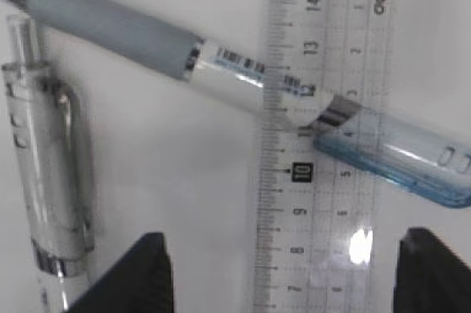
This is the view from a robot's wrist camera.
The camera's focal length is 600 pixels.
**How much up-down offset separates the blue pen at pixel <260, 82> from the TCP's approach line in the tool frame, in centimetres? A rough figure will do. Say it as you would aloud.**
up: two centimetres

**How far is it from the fingertips to the ruler at pixel <322, 182>, in centimetres? A rough figure will do. Say it as you would aloud.**
four centimetres

**What advance is still needed to bring the fingertips level with the blue pen at pixel <260, 82>, in centimetres? A rough figure will do. Say it as you would aloud.**
four centimetres

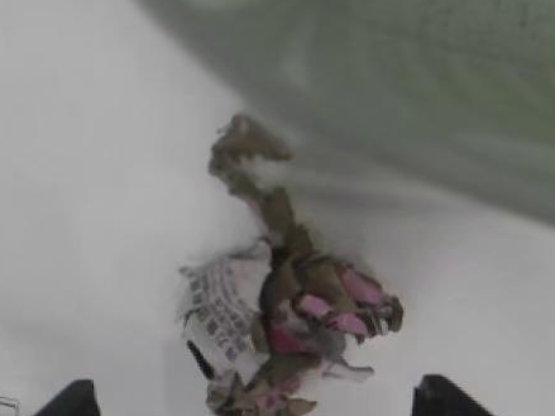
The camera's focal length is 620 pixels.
**How far is it from the fingertips to the pinkish paper at pixel <287, 320>, in centimetres? A rough figure will do. Say it as you would aloud.**
two centimetres

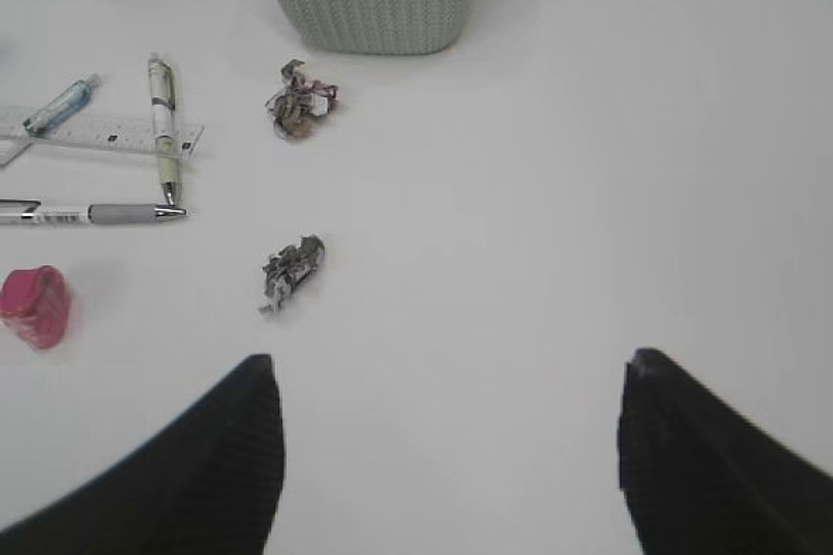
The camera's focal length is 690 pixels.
**How far is it from the fingertips to the pink sharpener, in centimetres? A rough figure will do. Say it as you would aloud.**
thirty-two centimetres

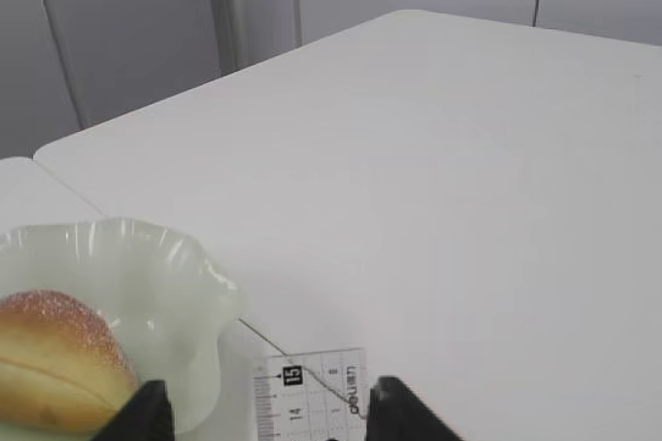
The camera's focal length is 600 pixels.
**How far is it from the fingertips to the bread, in centimetres? A rough figure will do. Say it as you would aloud.**
twenty centimetres

